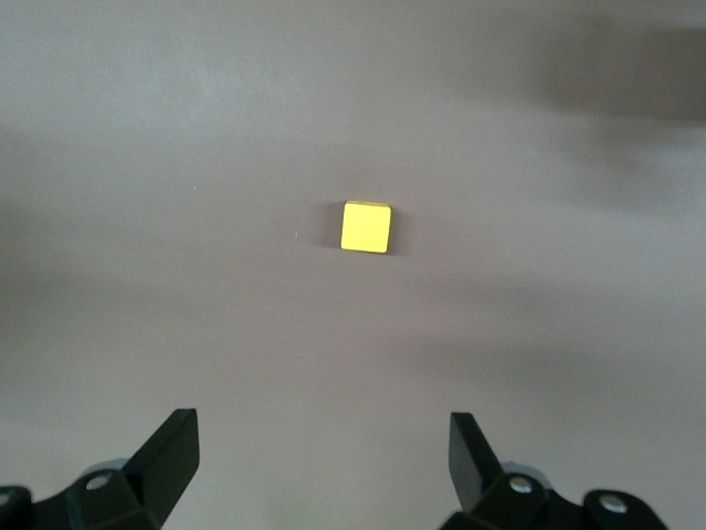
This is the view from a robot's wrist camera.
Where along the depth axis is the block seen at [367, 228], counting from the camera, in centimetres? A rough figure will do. 46 cm
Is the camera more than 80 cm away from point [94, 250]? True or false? false
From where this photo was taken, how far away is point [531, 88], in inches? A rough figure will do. 18 in
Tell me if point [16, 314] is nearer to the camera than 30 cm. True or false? false
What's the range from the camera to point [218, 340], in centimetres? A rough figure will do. 55 cm
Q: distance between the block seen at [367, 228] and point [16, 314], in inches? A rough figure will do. 18 in
